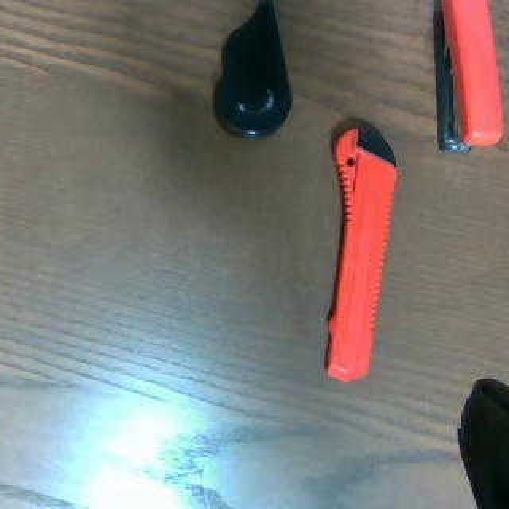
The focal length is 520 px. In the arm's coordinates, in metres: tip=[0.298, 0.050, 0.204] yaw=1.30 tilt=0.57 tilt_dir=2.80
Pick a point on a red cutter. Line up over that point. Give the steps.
Red cutter: at (363, 153)
Where the gripper would land: (201, 318)
Offset right in the picture ~ 0.094 m
Offset up in the picture ~ 0.098 m
Picture right, in the arm's axes = (cos(yaw), sin(yaw)) = (cos(1.30), sin(1.30)) = (0.267, 0.964)
Picture up, in the arm's axes = (-sin(yaw), cos(yaw)) = (-0.964, 0.267)
Move = offset right * picture right + offset up * picture up = 0.094 * (0.267, 0.964) + 0.098 * (-0.964, 0.267) = (-0.069, 0.117) m
Goal = tip + move = (0.298, 0.050) + (-0.069, 0.117) = (0.229, 0.167) m
Distance to move = sqrt((-0.069)**2 + 0.117**2) = 0.136 m
Lined up to begin with (within 0.02 m)? 0.136 >= 0.02, so no
